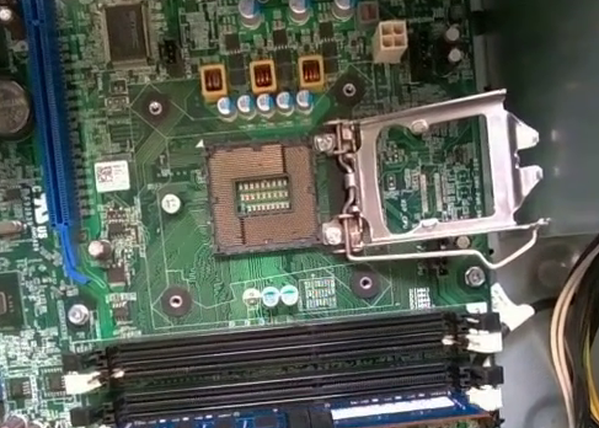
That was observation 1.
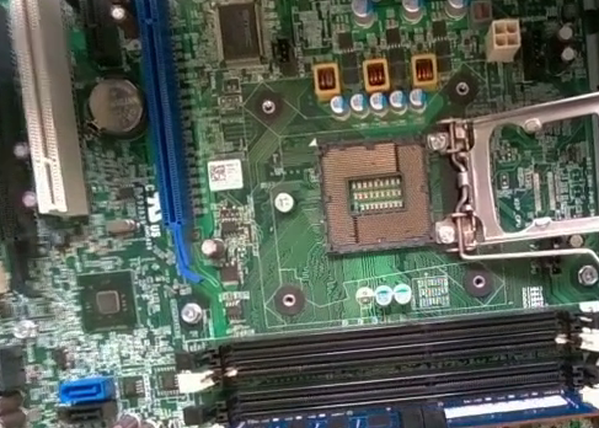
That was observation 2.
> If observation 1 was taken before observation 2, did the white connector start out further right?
no
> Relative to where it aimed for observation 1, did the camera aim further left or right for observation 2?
left
